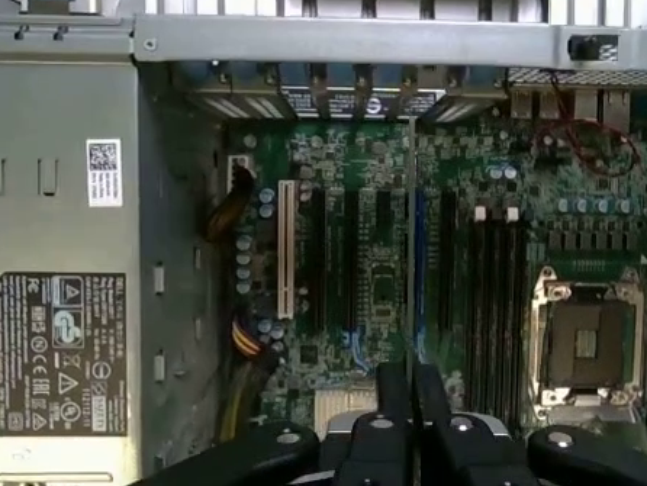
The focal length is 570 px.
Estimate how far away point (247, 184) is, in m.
0.307
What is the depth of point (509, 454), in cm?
9.6
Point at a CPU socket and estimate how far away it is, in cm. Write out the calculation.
Location: (586, 325)
Opposite edges: (530, 344), (643, 346)
Size in the image = sqrt((643 - 530)^2 + (346 - 344)^2) = 113 px
Actual size ≈ 7.7 cm
Distance from the camera = focal length * actual size / size in the image = 570 * 7.7 / 113 = 38.8 cm
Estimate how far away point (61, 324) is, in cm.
21.8
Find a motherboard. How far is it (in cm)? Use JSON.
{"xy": [531, 221], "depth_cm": 36.5}
